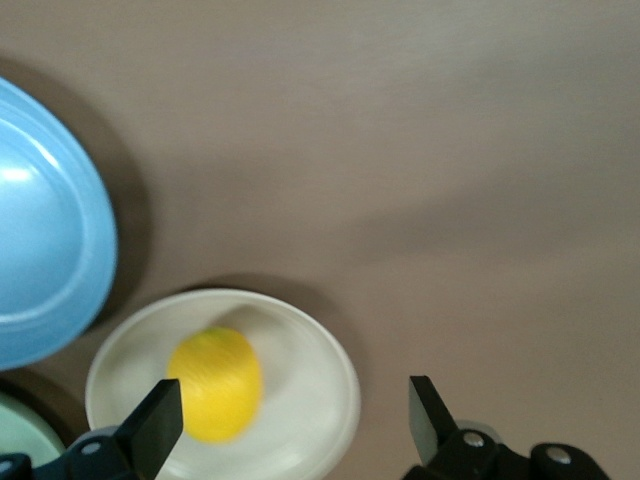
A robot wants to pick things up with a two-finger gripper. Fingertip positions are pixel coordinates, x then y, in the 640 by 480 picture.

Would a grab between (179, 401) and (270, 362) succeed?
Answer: Yes

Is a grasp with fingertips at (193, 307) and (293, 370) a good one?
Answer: No

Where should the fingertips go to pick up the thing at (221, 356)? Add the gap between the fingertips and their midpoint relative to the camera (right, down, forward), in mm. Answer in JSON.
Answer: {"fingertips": [[153, 362], [278, 392]], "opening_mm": 89, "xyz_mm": [-74, 95, 269]}

